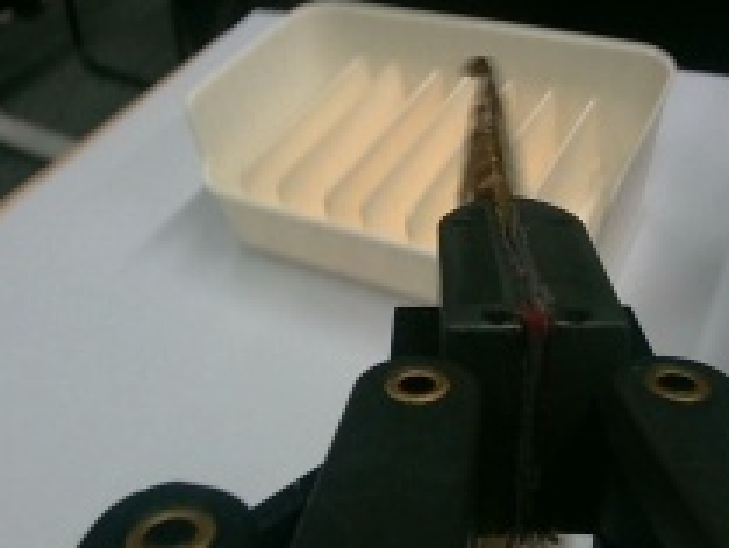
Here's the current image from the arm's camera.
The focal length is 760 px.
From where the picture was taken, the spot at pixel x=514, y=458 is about 0.083 m away.
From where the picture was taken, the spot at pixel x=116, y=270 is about 0.464 m away.
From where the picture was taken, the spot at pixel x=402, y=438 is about 0.067 m away.
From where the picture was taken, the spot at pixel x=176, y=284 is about 0.445 m away.
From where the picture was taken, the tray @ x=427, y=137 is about 0.403 m away.
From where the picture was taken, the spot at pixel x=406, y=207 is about 0.378 m away.
